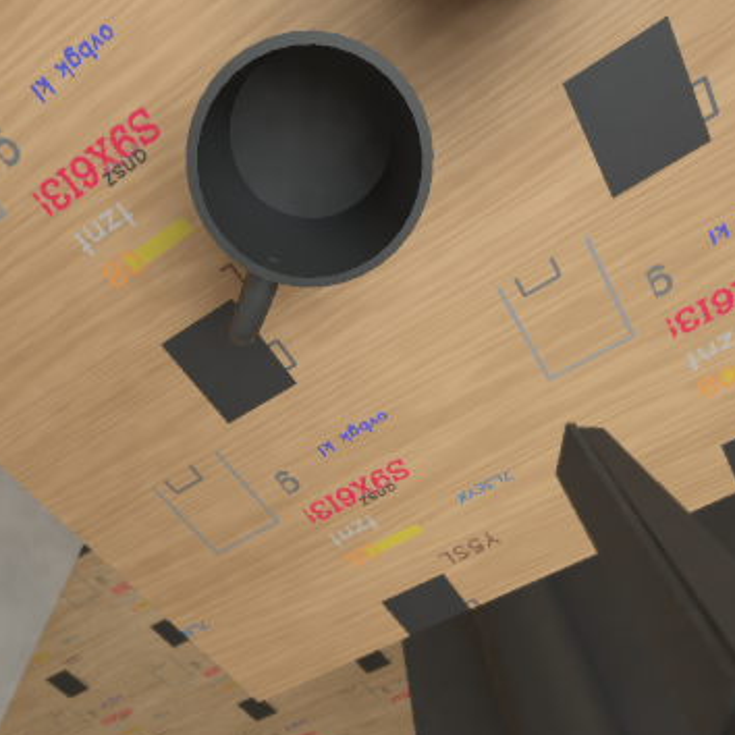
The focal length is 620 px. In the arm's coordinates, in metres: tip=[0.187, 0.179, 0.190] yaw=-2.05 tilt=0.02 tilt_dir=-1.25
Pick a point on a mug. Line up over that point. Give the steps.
Mug: pixel (306, 165)
Where the gripper would land: (292, 194)
Gap right in the image ~ 0.006 m
Gap up in the image ~ 0.011 m
Image right, in the arm's axes = (cos(yaw), sin(yaw)) = (cos(-2.05), sin(-2.05)) = (-0.461, -0.887)
Image up, in the arm's axes = (-sin(yaw), cos(yaw)) = (0.887, -0.461)
Move = gap right * image right + gap up * image up = 0.006 * (-0.461, -0.887) + 0.011 * (0.887, -0.461) = (0.007, -0.010) m
New position = tip + move = (0.187, 0.179) + (0.007, -0.010) = (0.194, 0.169) m
Length of the move = sqrt(0.007**2 + (-0.010)**2) = 0.012 m
Lined up to begin with (within 0.02 m)? 0.012 < 0.02, so yes
